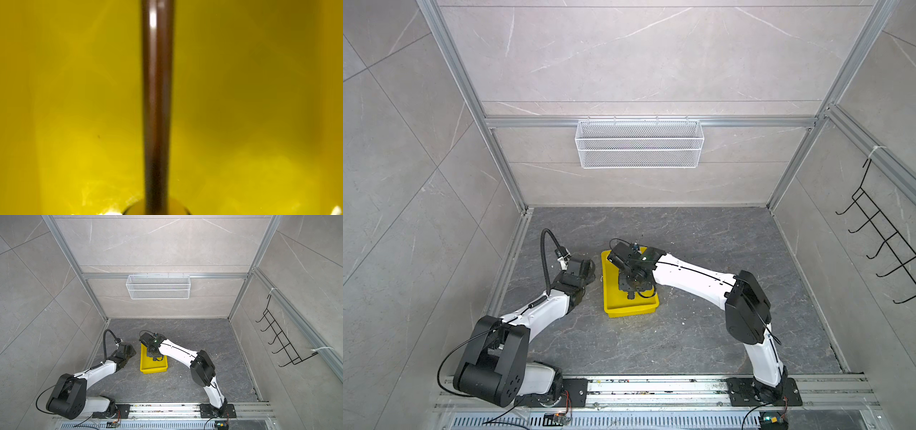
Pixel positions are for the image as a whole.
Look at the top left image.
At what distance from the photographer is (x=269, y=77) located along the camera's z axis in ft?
0.520

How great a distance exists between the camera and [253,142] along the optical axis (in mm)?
162

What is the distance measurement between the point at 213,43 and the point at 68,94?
0.085 m

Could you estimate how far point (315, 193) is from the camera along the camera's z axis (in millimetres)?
161

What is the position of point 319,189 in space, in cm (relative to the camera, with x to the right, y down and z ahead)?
(7.8, 4.2, 16.1)

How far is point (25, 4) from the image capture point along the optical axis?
0.540ft

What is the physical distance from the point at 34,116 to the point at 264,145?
5.17 inches

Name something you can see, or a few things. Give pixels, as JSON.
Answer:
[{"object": "screwdriver", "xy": [156, 41]}]

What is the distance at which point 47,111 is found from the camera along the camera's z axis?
0.171 metres

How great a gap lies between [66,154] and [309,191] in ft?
0.450

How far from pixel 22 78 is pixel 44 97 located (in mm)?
15

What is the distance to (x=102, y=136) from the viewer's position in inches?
6.69

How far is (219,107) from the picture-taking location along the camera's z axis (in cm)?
16.2

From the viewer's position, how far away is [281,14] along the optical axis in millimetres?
156

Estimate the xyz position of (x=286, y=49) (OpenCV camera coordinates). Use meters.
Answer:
(0.058, -0.027, 0.157)
